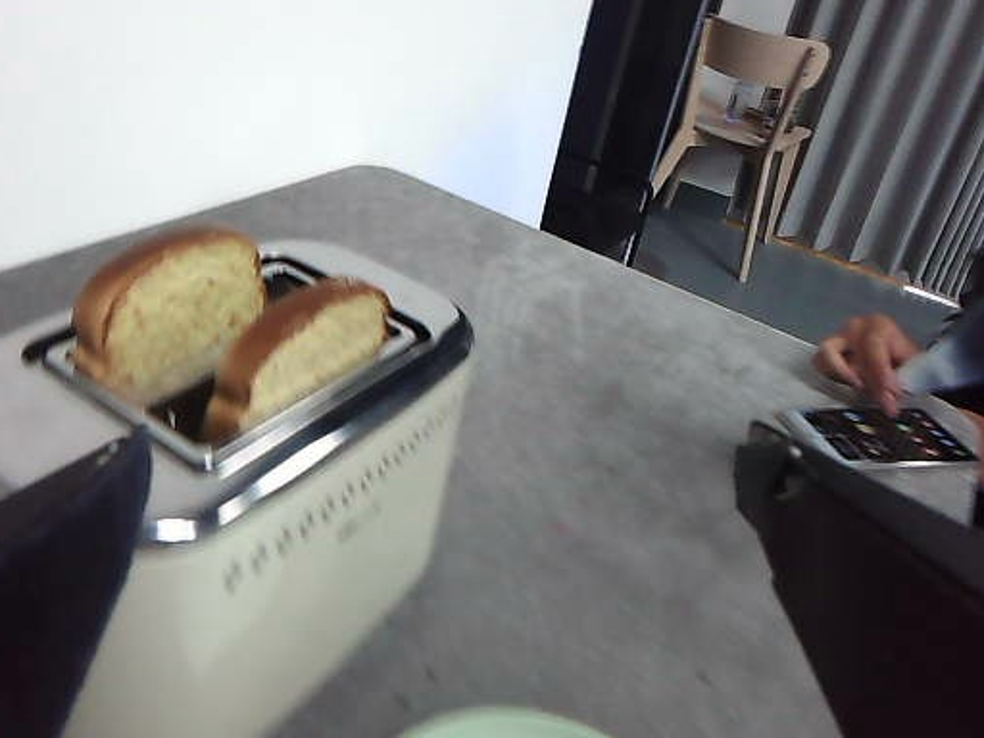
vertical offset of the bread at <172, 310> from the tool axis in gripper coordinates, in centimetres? Down by 8.7 centimeters.
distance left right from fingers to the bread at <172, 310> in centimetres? Left by 13.1 centimeters.
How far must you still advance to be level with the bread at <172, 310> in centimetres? 27.5 centimeters.
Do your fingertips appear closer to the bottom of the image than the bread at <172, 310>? Yes.
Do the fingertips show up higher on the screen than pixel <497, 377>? No.
